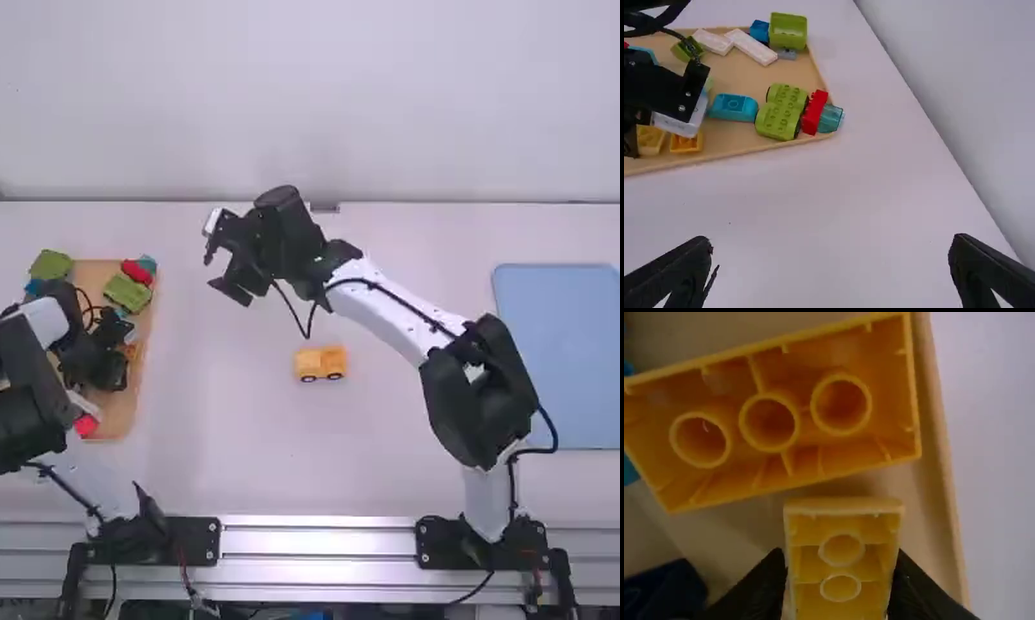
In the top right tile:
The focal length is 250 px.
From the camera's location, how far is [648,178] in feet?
0.996

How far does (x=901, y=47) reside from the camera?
0.520 meters

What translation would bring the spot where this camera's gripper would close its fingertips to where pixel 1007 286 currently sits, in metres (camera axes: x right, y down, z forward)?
(0.046, -0.001, -0.029)

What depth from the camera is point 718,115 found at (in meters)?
0.352

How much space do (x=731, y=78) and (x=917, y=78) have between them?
34.2 centimetres

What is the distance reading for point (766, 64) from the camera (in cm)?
42.9

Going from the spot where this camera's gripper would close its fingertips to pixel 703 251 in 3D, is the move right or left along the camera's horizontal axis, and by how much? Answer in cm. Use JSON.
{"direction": "left", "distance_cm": 4.6}

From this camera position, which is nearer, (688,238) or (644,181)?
(688,238)

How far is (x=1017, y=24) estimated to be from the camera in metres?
0.311

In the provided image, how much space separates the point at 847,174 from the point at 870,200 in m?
0.047

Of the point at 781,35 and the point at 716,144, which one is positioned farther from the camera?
the point at 781,35

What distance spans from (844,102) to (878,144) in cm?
9.5

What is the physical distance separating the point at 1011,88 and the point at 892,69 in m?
0.226

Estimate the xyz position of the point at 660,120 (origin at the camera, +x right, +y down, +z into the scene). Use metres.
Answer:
(-0.175, -0.038, 0.257)

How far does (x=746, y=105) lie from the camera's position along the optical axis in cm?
35.8

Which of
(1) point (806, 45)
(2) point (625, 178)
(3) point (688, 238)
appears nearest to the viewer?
(3) point (688, 238)

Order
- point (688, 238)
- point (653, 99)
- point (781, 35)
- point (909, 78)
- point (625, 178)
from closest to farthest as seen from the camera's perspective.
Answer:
point (653, 99) → point (688, 238) → point (625, 178) → point (781, 35) → point (909, 78)

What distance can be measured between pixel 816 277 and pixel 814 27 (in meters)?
0.475

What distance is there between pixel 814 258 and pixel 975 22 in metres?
0.393

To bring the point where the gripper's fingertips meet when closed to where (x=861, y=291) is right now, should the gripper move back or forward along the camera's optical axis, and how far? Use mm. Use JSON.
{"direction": "forward", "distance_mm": 188}

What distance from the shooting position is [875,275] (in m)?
0.295

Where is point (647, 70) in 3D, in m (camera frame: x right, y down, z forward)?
(-0.178, -0.084, 0.242)

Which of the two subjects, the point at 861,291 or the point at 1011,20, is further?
the point at 1011,20

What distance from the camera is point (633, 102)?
0.772 ft

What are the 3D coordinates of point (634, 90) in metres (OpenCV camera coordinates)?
(-0.185, -0.063, 0.235)

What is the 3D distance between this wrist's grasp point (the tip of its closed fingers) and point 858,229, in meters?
0.235

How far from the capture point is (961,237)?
0.088 metres
